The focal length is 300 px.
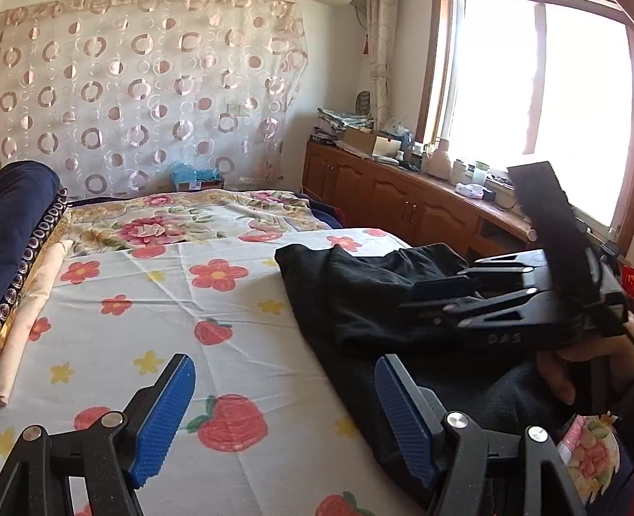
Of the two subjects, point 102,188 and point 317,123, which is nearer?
point 102,188

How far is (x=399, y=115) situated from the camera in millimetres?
1962

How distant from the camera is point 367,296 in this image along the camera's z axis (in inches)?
10.89

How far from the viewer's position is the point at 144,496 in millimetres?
112

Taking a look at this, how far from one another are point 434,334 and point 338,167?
1871 mm

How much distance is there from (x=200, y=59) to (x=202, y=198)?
1.072m

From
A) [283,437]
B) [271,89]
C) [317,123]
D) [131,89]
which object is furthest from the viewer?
[317,123]

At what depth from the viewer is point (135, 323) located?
23.7 centimetres

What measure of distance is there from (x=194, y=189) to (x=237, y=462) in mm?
1784

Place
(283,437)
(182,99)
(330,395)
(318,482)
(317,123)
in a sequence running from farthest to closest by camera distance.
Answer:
1. (317,123)
2. (182,99)
3. (330,395)
4. (283,437)
5. (318,482)

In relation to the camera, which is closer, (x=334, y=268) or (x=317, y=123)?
(x=334, y=268)

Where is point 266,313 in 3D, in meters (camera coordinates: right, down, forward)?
(-0.048, 0.054, 0.288)

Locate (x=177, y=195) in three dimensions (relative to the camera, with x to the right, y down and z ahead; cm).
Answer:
(-63.9, -30.0, 128.9)

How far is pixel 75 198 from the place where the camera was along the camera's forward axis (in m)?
1.504

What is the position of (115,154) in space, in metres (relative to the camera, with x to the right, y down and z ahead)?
(-1.254, -0.696, 1.551)

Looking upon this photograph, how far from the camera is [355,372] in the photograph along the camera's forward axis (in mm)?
221

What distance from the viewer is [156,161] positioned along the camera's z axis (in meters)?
1.730

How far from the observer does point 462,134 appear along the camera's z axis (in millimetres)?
1678

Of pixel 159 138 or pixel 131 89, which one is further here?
pixel 159 138

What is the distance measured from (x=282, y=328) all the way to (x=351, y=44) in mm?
2524

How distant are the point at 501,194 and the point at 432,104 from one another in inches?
30.80

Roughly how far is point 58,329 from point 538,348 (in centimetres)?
37.4

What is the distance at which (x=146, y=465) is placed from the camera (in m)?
0.057
